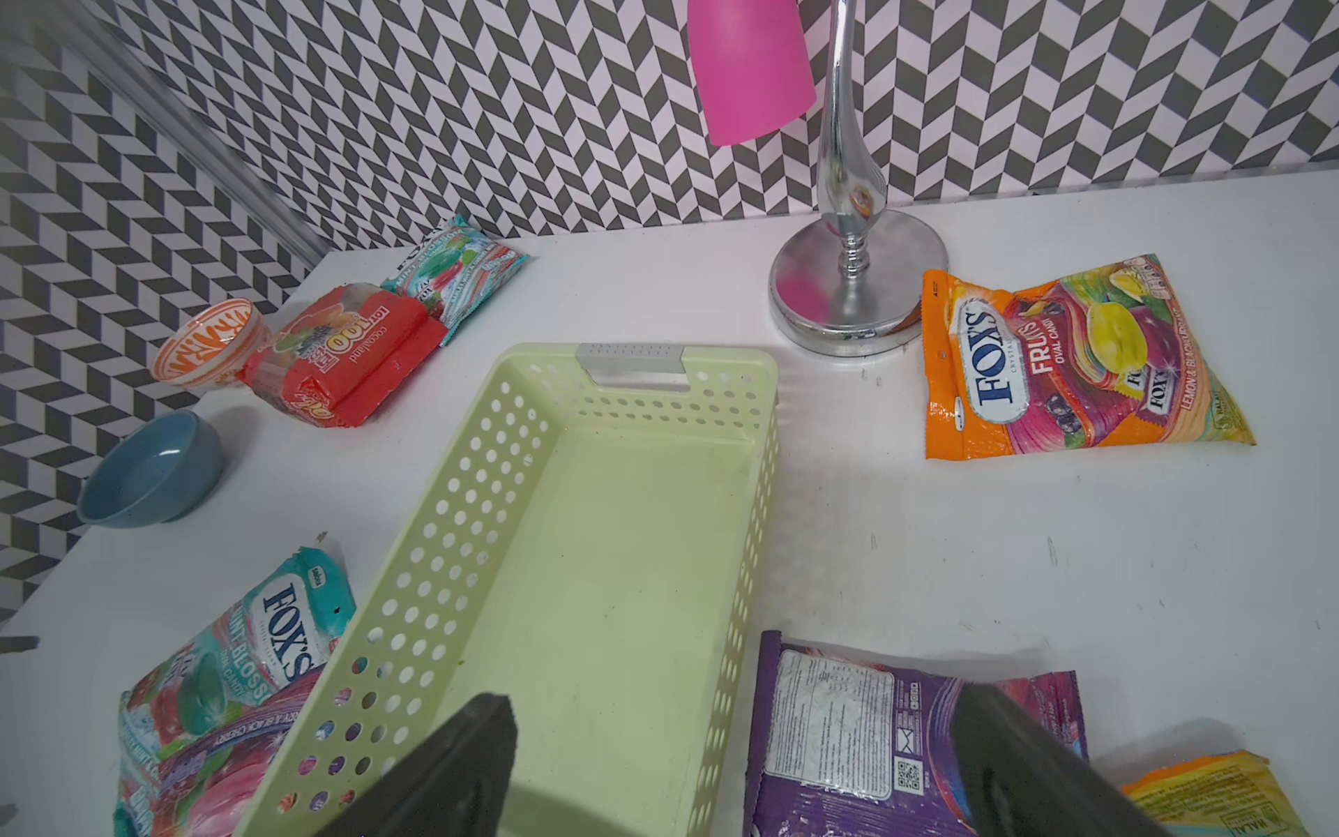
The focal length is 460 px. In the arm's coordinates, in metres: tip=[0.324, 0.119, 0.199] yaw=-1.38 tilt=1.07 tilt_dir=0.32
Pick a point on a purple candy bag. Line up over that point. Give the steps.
Purple candy bag: pixel (853, 762)
Spot straight below the gripper: (792, 751)
Error right in the picture ≈ 0.029 m
Error up in the picture ≈ -0.004 m
Picture right, in the arm's axes = (cos(yaw), sin(yaw)) = (cos(-1.38), sin(-1.38)) = (0.190, -0.982)
Picture up, in the arm's axes = (-sin(yaw), cos(yaw)) = (0.982, 0.190)
Move = error right × picture right + error up × picture up = 0.029 × (0.190, -0.982) + (-0.004) × (0.982, 0.190) = (0.002, -0.029) m
New position = tip + move = (0.324, 0.119) + (0.002, -0.029) = (0.326, 0.090) m
Distance to move = √(0.002² + (-0.029)²) = 0.029 m
Lined up to begin with (within 0.02 m)? 0.029 ≥ 0.02, so no
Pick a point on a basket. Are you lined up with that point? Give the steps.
Basket: pixel (565, 588)
Spot straight below the gripper: (792, 751)
Error right in the picture ≈ -0.148 m
Error up in the picture ≈ 0.089 m
Picture right, in the arm's axes = (cos(yaw), sin(yaw)) = (cos(-1.38), sin(-1.38)) = (0.190, -0.982)
Picture up, in the arm's axes = (-sin(yaw), cos(yaw)) = (0.982, 0.190)
Move = error right × picture right + error up × picture up = -0.148 × (0.190, -0.982) + 0.089 × (0.982, 0.190) = (0.059, 0.162) m
New position = tip + move = (0.324, 0.119) + (0.059, 0.162) = (0.383, 0.281) m
Distance to move = √(0.059² + 0.162²) = 0.172 m
Lined up (within 0.02 m)? 0.172 ≥ 0.02, so no
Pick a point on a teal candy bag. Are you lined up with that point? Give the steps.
Teal candy bag: pixel (276, 635)
Spot straight below the gripper: (792, 751)
Error right in the picture ≈ -0.378 m
Error up in the picture ≈ 0.067 m
Picture right, in the arm's axes = (cos(yaw), sin(yaw)) = (cos(-1.38), sin(-1.38)) = (0.190, -0.982)
Picture up, in the arm's axes = (-sin(yaw), cos(yaw)) = (0.982, 0.190)
Move = error right × picture right + error up × picture up = -0.378 × (0.190, -0.982) + 0.067 × (0.982, 0.190) = (-0.006, 0.384) m
New position = tip + move = (0.324, 0.119) + (-0.006, 0.384) = (0.318, 0.503) m
Distance to move = √((-0.006)² + 0.384²) = 0.384 m
Lined up (within 0.02 m)? 0.384 ≥ 0.02, so no
